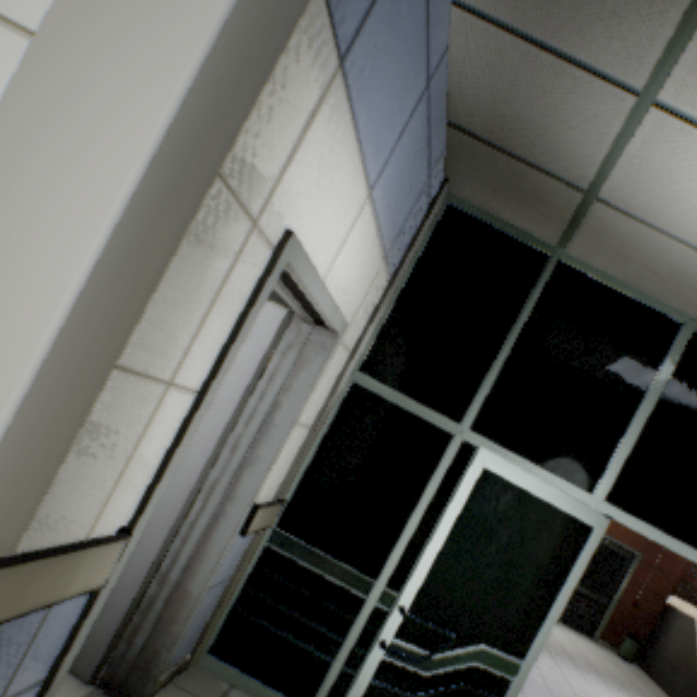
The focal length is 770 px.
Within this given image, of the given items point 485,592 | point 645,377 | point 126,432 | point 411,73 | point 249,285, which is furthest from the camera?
point 645,377

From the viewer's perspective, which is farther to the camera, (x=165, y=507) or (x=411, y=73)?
(x=165, y=507)

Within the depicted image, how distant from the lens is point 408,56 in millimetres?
2843

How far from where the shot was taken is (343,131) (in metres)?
2.56

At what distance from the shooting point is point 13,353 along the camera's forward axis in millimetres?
1463

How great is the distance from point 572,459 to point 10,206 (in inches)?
149

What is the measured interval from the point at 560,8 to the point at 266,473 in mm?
2352

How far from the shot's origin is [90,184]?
1.50 m

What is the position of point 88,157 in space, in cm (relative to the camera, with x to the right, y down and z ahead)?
(-47, -33, 150)

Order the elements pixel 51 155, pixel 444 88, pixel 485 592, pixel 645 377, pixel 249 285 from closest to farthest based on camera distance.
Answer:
pixel 51 155
pixel 249 285
pixel 444 88
pixel 485 592
pixel 645 377

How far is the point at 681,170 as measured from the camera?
3.17 metres

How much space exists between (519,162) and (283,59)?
229 cm

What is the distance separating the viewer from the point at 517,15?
286 centimetres

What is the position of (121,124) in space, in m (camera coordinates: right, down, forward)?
(-0.41, -0.40, 1.51)

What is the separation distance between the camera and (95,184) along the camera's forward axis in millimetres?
1495

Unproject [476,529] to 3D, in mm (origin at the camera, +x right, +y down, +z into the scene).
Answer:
(738, 1043, 4263)

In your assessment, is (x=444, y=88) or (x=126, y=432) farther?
(x=444, y=88)

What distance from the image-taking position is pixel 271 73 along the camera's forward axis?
5.93ft

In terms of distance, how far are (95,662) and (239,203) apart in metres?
2.68

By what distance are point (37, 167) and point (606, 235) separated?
3321 millimetres

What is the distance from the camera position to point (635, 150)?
323 cm

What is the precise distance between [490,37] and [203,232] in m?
1.70

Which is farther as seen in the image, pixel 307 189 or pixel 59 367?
pixel 307 189
